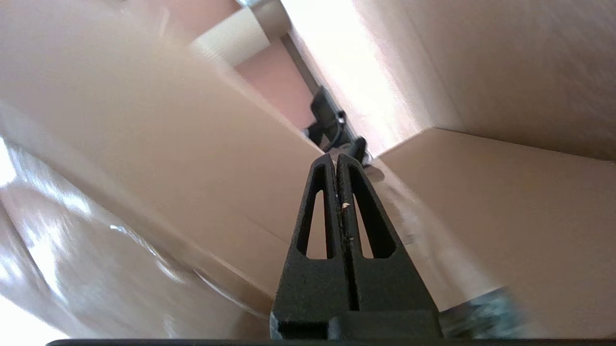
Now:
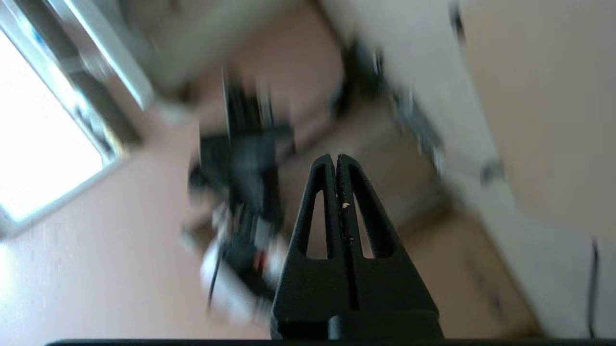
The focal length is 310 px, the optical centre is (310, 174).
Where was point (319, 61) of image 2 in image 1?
[290, 103]
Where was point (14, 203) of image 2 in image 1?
out of view
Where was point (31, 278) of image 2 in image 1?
out of view
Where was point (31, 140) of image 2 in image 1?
out of view
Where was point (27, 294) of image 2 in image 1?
out of view
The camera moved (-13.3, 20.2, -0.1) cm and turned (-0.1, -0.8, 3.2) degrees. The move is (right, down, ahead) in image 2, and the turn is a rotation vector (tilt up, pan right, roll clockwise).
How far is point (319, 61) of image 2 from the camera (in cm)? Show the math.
Same point in image 1: (290, 103)
Lens distortion: small
With the camera's turn undone = (290, 103) rotated by (0.1, 0.8, -3.2) degrees = (290, 104)
Parallax in y = 104 - 61 = 43 px
Pixels from centre = 104 - 174 = -70 px
Depth = (focal length * move down - pixels from centre * move ahead) / parallax = (310 * 20.2 - (-70) * (-0.1)) / 43 = (6262 - 7) / 43 = 6255 / 43 = 145.5 cm
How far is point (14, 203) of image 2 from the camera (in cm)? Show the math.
Same point in image 1: out of view, so can't triangulate
Depth ~ 156.3 cm
